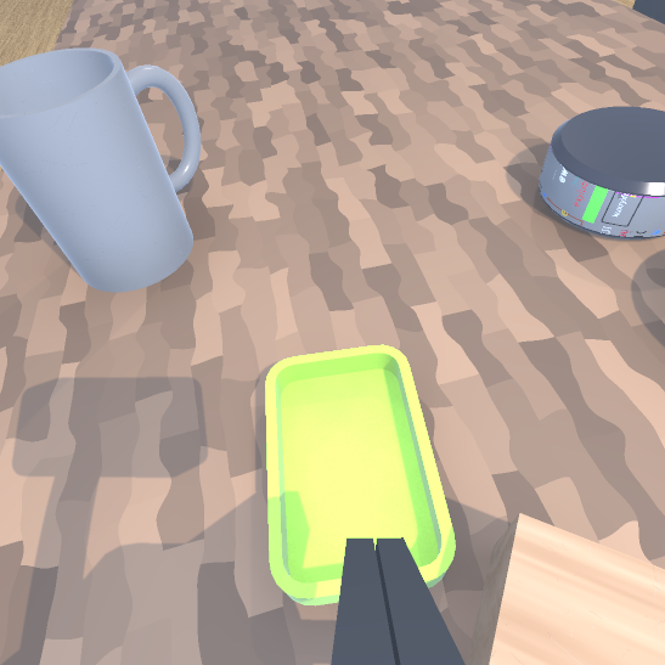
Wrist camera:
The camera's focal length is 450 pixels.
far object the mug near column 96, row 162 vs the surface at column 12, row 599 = The mug near column 96, row 162.
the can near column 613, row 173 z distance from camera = 0.225 m.
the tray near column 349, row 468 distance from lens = 0.175 m.
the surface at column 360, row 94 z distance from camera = 0.377 m.
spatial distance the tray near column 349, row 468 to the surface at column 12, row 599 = 0.128 m.
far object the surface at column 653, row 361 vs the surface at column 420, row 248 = The surface at column 420, row 248.
